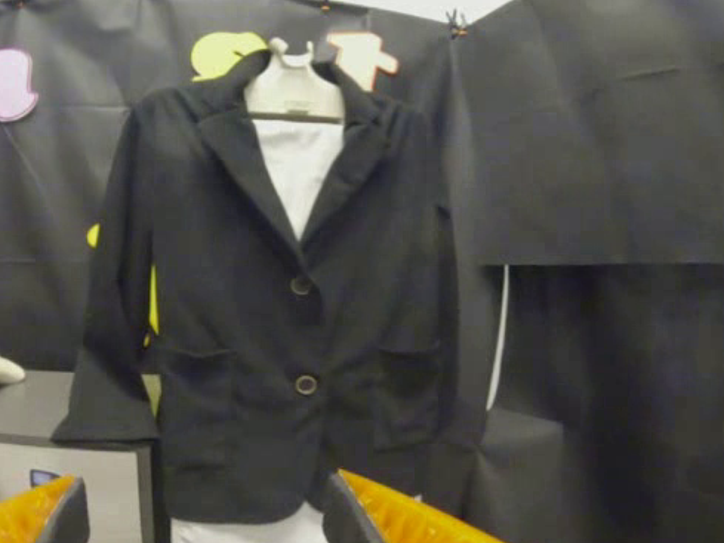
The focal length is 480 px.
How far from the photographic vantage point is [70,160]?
449mm

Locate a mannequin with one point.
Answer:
(293, 105)

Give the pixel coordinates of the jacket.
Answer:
[276,305]

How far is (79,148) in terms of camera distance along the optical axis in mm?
453

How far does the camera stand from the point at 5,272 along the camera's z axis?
1.414ft

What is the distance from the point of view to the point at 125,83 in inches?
18.89
